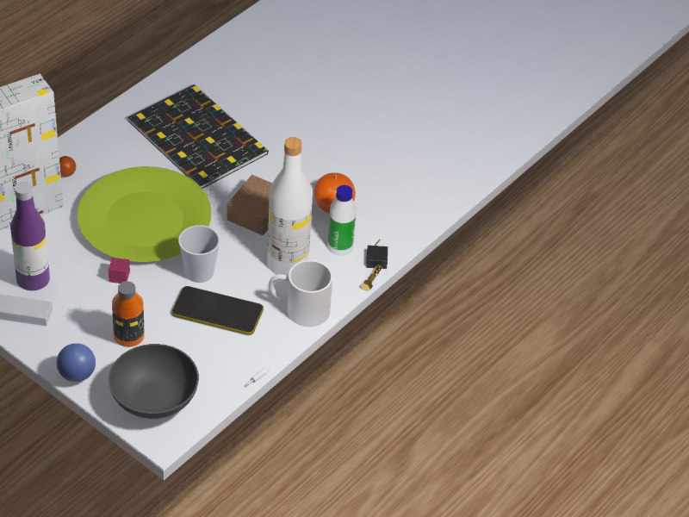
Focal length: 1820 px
### Can you tell how far the bottle at (289,213) is from the camera? Give it in meters. Reply in plain English.
Roughly 3.19 m from the viewpoint.

### The plate at (141,213) — depth? Give it in meters. Reply in plain English.
About 3.40 m.

### Measure the straight-line distance from the point at (176,251) to the bolt at (370,278). Give it in meters. Reply in plain English.
Around 0.36 m, point to point.

### How far off is the ball at (67,166) from whoever took this picture? Give it in meters. Reply in plain English.
I'd estimate 3.43 m.

### The point at (181,498) is it farther from camera than the point at (223,419)? (Y/N)
Y

### How much more distant from the viewpoint is the point at (529,216) than the bolt at (370,278)? Give it in meters. Reply in plain English.
The point at (529,216) sits 1.00 m further back.

